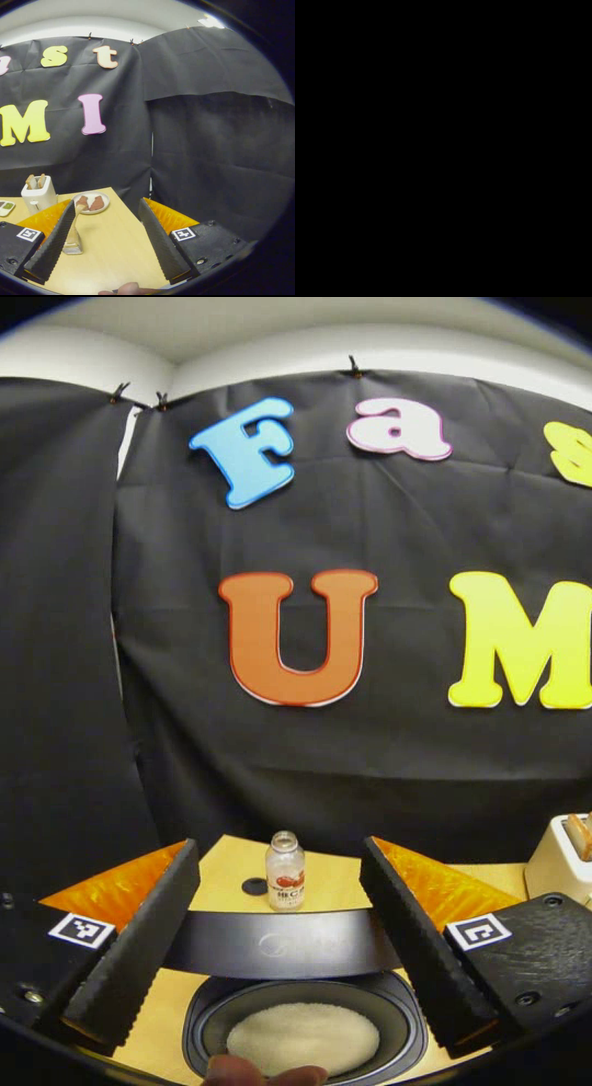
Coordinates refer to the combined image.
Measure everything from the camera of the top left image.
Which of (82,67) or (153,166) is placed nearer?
(82,67)

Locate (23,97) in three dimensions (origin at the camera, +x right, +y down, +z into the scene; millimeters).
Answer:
(-758, -395, 506)

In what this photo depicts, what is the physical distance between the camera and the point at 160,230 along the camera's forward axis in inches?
3.31

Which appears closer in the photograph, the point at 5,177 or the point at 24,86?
the point at 5,177

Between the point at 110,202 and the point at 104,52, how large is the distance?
1279mm

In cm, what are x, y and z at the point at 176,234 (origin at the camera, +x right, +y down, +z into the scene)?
(2.7, 6.7, 7.2)

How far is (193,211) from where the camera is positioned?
0.771m

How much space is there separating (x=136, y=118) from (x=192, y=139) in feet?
1.483

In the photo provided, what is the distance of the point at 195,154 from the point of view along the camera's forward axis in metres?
0.781

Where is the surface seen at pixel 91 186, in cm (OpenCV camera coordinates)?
(-38.8, 32.2, 84.8)

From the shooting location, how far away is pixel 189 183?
0.820m

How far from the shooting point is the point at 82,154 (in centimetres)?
78.8

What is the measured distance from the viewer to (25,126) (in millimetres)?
546

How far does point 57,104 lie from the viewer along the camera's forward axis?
2.191 ft

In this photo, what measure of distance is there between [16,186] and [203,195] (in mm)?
1217

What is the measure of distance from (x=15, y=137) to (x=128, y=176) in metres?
0.886

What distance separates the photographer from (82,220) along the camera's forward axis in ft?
1.402

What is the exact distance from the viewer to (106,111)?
2.808 ft

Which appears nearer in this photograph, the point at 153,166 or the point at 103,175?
the point at 103,175

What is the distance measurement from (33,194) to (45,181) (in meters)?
0.131

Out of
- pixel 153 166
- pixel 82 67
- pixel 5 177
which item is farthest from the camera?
pixel 153 166

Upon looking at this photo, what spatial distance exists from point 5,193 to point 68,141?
0.652 metres

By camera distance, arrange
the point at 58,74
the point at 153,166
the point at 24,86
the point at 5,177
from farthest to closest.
the point at 153,166
the point at 58,74
the point at 24,86
the point at 5,177
